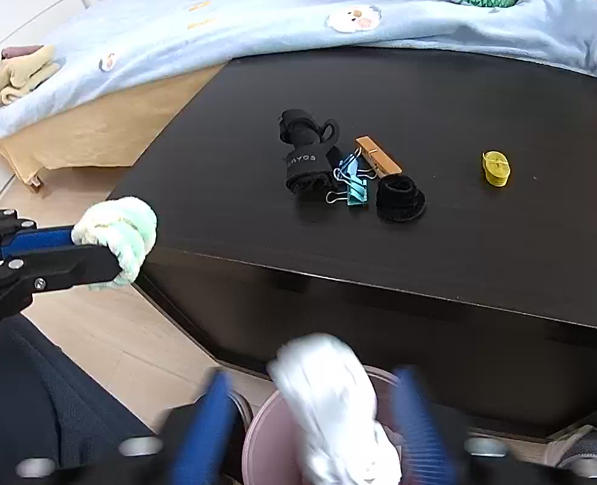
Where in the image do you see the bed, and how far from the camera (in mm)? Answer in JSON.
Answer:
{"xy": [311, 11], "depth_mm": 523}

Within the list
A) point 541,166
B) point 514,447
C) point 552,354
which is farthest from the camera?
point 514,447

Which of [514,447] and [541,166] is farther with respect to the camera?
[514,447]

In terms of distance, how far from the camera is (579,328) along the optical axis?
7.34 inches

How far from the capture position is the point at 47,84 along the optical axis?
2.817 feet

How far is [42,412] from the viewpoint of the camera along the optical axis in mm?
203

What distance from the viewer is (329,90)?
1.384 feet

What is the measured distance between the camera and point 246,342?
528 mm

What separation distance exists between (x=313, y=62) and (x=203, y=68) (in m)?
0.229

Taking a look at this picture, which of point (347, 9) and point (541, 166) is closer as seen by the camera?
point (541, 166)

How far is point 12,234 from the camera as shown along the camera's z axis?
0.146 metres

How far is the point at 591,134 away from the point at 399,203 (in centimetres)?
24.5

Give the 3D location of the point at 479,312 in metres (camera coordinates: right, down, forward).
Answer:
(0.116, 0.043, 0.217)

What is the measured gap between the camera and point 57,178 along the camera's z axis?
137.0 cm

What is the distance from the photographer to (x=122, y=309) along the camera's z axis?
806 mm

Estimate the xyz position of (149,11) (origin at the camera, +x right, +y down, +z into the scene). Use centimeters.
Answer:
(-54.3, -85.9, 109.8)

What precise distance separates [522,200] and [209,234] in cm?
25.8

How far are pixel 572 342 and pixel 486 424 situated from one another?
33.5cm
